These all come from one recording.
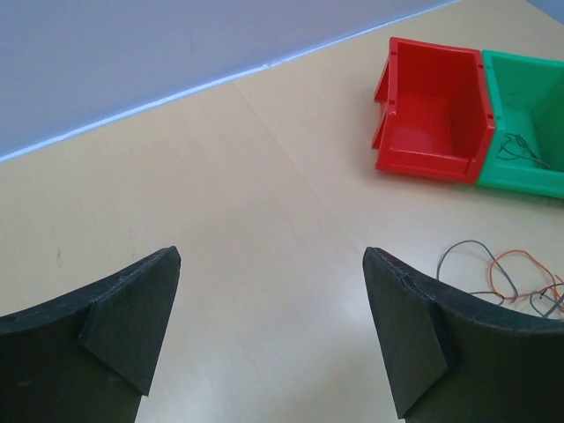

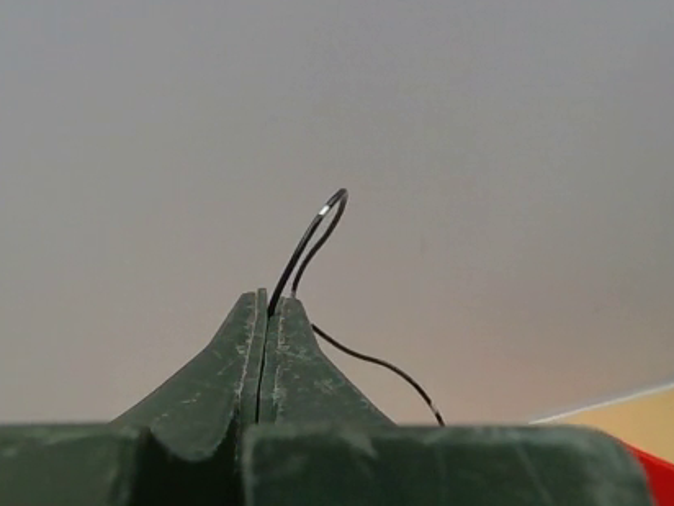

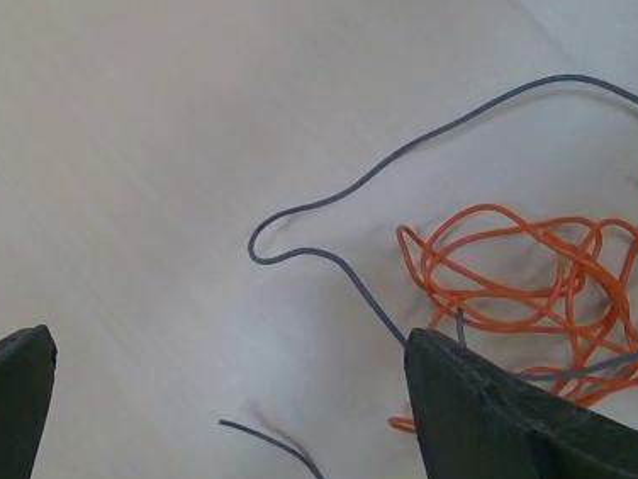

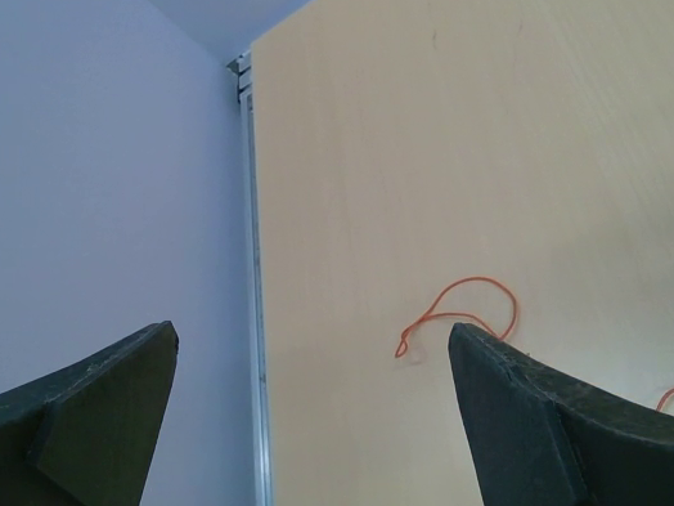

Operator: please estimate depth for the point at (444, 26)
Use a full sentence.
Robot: From the viewpoint of this photo, the point at (444, 26) is 465 millimeters away.
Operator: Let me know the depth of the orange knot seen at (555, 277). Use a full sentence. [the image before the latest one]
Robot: The camera sees the orange knot seen at (555, 277) at a depth of 218 millimeters.
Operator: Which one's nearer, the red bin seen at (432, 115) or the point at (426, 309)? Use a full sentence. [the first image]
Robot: Of the red bin seen at (432, 115) and the point at (426, 309), the camera is closer to the point at (426, 309).
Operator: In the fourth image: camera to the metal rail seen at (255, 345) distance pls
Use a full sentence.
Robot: In camera coordinates, the metal rail seen at (255, 345) has a depth of 483 millimeters.
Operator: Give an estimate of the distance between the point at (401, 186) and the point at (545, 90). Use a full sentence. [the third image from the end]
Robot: The actual distance between the point at (401, 186) and the point at (545, 90) is close to 172 millimeters.
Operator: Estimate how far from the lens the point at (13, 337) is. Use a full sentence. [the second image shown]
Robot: The point at (13, 337) has a depth from the camera of 604 millimeters.
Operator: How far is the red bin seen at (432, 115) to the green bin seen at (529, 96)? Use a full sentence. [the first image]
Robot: The Euclidean distance from the red bin seen at (432, 115) to the green bin seen at (529, 96) measures 137 millimeters.
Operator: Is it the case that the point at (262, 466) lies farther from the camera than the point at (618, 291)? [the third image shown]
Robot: Yep
